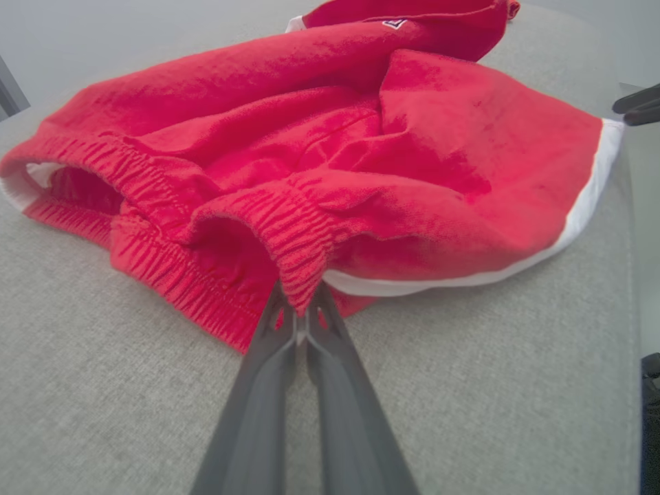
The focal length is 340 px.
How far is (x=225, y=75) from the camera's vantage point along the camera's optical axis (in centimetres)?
17.3

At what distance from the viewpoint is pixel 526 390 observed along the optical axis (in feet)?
0.42

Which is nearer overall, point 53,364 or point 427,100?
point 53,364

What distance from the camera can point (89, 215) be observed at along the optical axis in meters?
0.15

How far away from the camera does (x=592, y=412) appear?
12.8 centimetres

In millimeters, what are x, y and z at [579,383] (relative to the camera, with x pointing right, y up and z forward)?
(94, -51, 135)

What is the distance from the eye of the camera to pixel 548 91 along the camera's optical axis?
0.28 m

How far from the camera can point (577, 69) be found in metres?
0.32

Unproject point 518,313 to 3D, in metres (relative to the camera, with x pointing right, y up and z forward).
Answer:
(0.078, -0.028, 0.147)

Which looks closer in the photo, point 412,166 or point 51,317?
point 51,317

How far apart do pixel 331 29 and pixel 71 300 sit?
18.9 cm

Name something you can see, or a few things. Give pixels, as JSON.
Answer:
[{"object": "elastic waistband", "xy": [293, 248]}]

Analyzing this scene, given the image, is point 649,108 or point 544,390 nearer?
point 544,390

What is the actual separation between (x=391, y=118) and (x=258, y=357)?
13.9 centimetres

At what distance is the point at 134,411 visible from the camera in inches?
4.15

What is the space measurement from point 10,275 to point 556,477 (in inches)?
8.68

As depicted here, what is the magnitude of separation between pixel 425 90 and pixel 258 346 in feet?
0.56

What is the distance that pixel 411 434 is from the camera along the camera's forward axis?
11.3 cm
